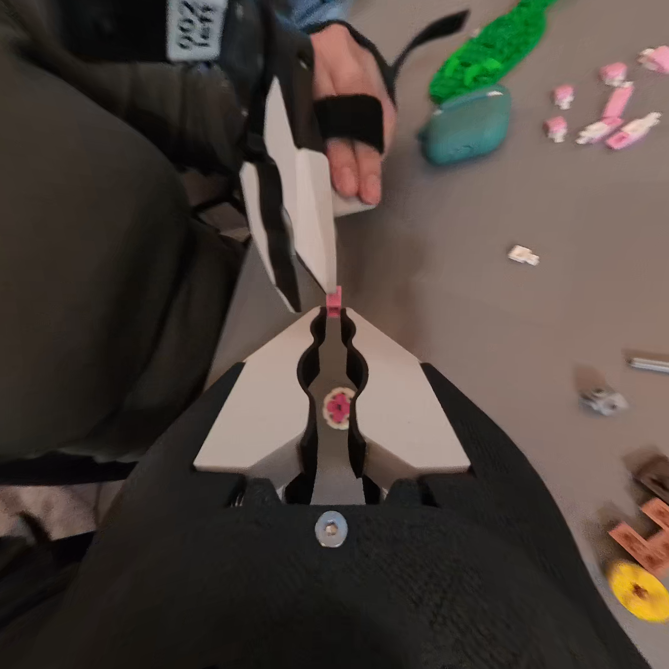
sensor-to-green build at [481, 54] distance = 23 cm.
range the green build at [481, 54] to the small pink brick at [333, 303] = 26 cm.
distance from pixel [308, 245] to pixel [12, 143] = 23 cm.
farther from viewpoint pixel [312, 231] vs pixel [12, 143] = Pixel [12, 143].
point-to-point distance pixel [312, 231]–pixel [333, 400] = 12 cm.
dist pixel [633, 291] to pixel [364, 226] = 18 cm.
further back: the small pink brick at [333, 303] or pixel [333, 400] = Pixel [333, 400].
